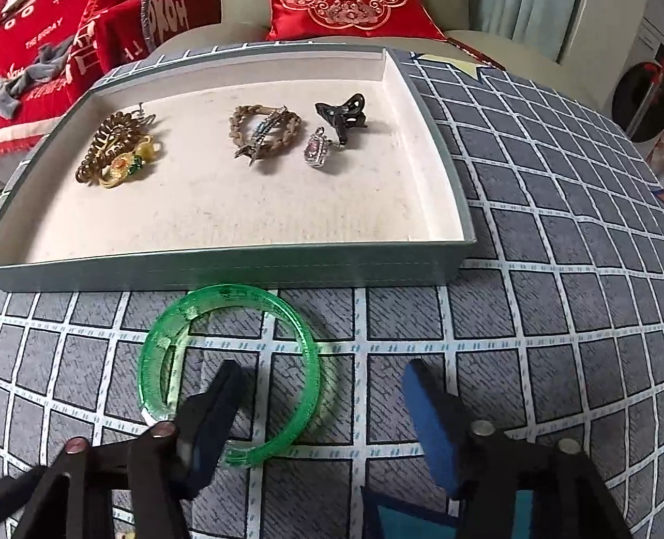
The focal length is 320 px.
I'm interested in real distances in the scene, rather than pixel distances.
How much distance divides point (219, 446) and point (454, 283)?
12.3 cm

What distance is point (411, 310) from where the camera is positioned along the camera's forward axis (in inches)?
5.39

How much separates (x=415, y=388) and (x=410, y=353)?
28 millimetres

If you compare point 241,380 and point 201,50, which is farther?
point 201,50

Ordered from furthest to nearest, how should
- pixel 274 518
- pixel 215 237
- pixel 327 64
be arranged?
pixel 327 64, pixel 215 237, pixel 274 518

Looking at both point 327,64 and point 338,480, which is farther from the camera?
point 327,64

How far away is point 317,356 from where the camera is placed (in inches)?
4.66

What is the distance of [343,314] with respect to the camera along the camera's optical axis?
0.135m

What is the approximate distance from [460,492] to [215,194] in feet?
0.570

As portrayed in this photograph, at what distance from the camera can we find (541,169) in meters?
0.200

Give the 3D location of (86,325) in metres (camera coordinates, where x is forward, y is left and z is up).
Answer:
(0.127, 0.127, -0.027)

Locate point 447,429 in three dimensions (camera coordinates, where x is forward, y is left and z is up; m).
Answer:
(0.073, -0.031, -0.042)

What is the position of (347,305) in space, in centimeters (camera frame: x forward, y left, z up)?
(13.8, -0.7, -1.5)

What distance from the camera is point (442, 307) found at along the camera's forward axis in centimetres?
13.8

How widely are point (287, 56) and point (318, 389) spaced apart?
253 mm

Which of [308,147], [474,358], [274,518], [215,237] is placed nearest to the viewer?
[274,518]

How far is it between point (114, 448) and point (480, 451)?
98 mm

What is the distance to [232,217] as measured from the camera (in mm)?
159

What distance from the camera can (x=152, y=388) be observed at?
10.9cm

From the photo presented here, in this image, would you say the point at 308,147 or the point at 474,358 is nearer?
the point at 474,358

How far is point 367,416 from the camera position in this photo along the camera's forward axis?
114 millimetres

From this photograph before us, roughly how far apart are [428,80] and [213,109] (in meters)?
0.199

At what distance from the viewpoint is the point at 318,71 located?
0.237m
